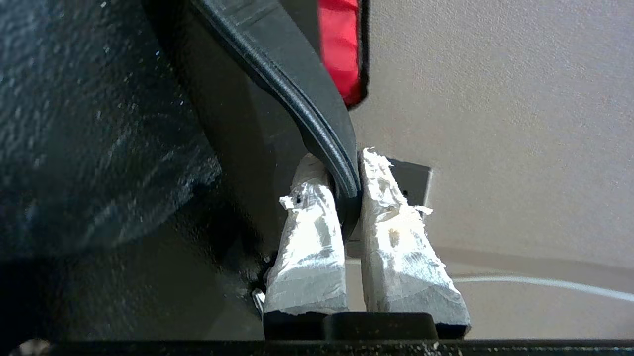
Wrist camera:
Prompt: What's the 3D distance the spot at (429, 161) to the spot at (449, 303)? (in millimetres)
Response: 257

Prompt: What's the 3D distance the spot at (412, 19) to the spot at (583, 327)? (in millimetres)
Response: 370

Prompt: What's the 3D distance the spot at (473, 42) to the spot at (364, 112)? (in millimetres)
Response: 109

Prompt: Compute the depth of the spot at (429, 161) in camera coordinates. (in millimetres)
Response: 311

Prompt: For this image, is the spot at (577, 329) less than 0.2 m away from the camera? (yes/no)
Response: No.

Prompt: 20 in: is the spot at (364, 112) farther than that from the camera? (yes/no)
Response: No.

